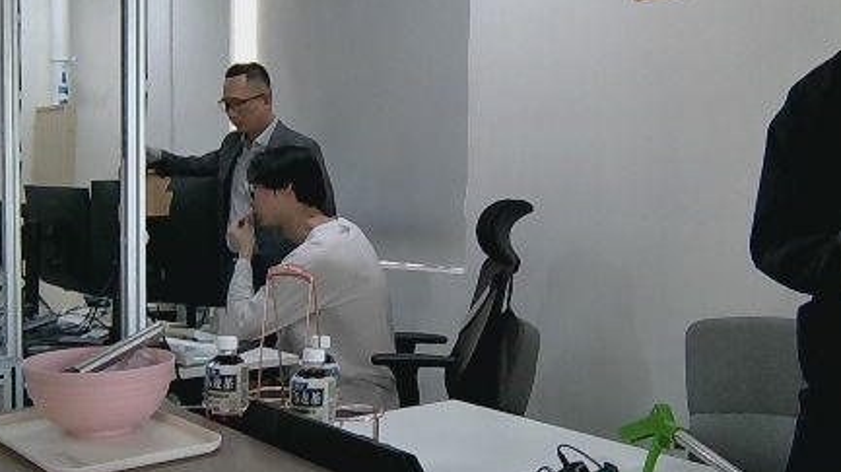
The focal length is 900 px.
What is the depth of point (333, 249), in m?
2.644
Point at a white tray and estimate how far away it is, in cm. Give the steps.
Location: (168, 436)
Edges: (2, 443), (218, 446)
Span in pixels = √((218 − 2)² + (446 − 443)²) = 216 px
True span ≈ 26.9 cm
Distance from the camera = focal length × true span / span in pixels = 900 × 26.9 / 216 = 112.1 cm
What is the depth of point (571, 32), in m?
3.142
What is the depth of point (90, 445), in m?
1.134
